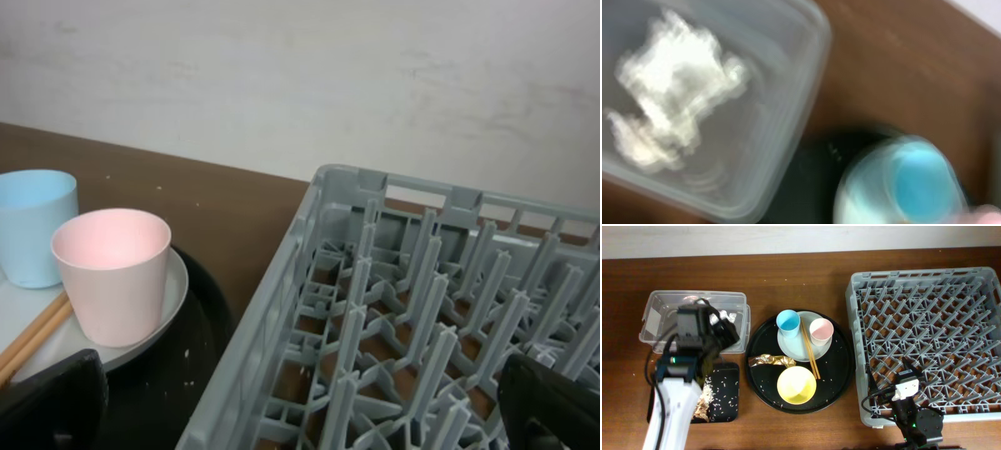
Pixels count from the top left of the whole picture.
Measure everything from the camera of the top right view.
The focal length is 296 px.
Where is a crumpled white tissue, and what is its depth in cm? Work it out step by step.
Pixel: (675, 88)
Endpoints: (619, 152), (713, 35)
Size in the image = √((713 - 619)² + (152 - 35)²) = 150 px
True size ≈ 15.1 cm
Depth = focal length × true size / size in the image = 296 × 15.1 / 150 = 29.8 cm
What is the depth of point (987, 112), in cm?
45.0
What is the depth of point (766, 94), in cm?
32.0
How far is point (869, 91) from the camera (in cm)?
37.8
